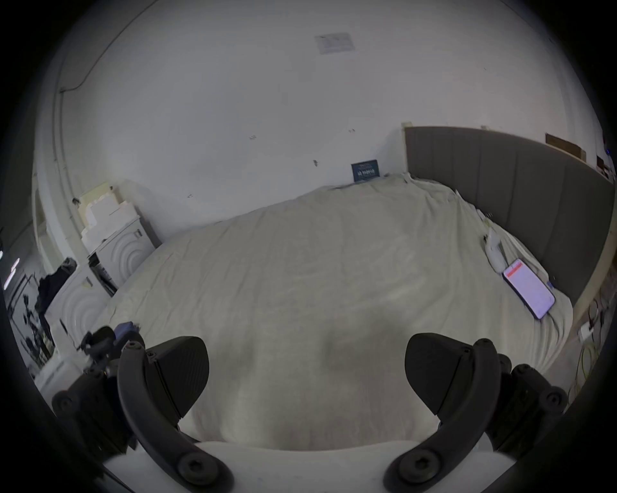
Q1. Between point x=191, y=312 and point x=174, y=219, which is further from where the shot was taken?
A1. point x=174, y=219

Q2. I'd like to know how much farther point x=300, y=113 is than point x=369, y=216 from where the camera is.
A2. 27.2 cm

Q3. If I'm looking through this camera, how far away is point x=432, y=121?
A3. 85.7 cm

Q4. Guess how far point x=218, y=160 is from the lens.
A4. 106.2 cm

